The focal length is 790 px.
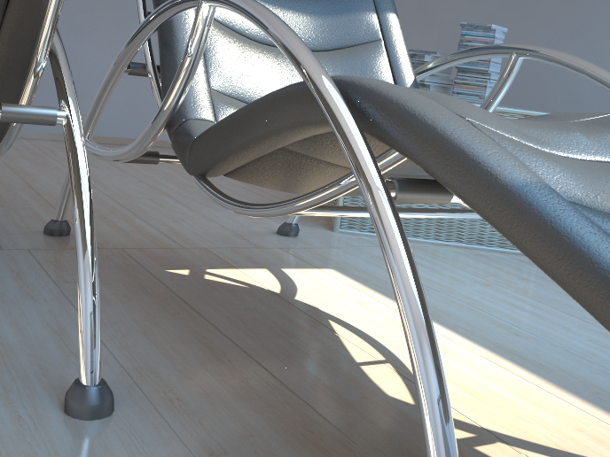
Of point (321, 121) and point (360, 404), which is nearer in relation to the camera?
point (321, 121)

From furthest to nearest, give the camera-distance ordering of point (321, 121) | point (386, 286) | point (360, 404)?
point (386, 286)
point (360, 404)
point (321, 121)

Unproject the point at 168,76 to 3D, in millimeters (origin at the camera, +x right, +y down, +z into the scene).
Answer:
(-285, -318, 1634)

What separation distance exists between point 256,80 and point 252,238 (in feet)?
2.76

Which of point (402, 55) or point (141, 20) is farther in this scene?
point (402, 55)

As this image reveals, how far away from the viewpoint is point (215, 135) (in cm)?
141

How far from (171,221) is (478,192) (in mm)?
1869

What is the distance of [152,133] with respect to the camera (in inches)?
61.9

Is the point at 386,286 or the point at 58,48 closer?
the point at 58,48

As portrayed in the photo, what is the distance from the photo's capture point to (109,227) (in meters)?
2.42

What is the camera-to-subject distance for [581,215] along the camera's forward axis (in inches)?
32.0

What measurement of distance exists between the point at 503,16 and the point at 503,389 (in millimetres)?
2687

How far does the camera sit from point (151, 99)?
14.8 feet

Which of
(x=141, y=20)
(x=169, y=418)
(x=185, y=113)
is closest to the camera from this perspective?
(x=169, y=418)

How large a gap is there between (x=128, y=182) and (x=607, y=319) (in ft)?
9.03

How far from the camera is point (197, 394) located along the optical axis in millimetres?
1316

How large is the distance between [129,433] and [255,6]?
663 mm

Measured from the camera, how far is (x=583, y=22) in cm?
336

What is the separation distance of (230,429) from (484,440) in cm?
41

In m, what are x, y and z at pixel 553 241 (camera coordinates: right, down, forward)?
(0.25, 0.01, 0.78)

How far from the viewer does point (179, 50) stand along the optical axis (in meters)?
1.65

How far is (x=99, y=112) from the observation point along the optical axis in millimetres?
1926

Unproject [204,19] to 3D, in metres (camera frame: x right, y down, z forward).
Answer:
(-0.18, -0.37, 1.37)
